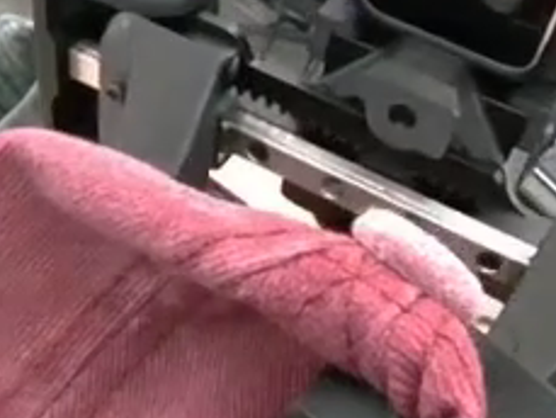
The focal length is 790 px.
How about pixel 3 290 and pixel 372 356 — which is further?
pixel 3 290

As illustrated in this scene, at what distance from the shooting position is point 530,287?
0.16 meters

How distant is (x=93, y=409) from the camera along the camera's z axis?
0.364 ft

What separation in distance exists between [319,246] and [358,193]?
0.330 ft

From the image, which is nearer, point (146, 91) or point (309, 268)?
point (309, 268)

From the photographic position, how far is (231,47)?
0.20 m

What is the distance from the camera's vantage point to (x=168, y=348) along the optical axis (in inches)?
4.29

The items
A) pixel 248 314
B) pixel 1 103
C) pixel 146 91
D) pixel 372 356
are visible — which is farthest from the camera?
pixel 1 103

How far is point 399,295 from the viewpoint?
0.09 m

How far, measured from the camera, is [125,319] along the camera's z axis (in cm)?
10.9

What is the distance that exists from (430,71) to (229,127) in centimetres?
5.1

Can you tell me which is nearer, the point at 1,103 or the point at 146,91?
the point at 146,91

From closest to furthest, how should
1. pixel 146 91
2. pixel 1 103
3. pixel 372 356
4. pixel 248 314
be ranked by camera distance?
pixel 372 356, pixel 248 314, pixel 146 91, pixel 1 103

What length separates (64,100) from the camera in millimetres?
215

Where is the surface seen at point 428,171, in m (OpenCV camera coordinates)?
(0.037, -0.009, 0.190)

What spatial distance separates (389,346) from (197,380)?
0.115ft

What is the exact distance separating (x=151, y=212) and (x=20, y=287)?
2.5 cm

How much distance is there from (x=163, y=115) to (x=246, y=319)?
0.09 metres

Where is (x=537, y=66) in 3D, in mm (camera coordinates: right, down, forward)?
(58, -32, 173)

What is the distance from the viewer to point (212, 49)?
18.8 centimetres

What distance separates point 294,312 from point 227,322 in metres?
0.02

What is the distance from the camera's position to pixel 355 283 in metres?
0.09

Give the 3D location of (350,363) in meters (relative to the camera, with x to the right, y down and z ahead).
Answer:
(0.008, 0.016, 0.083)
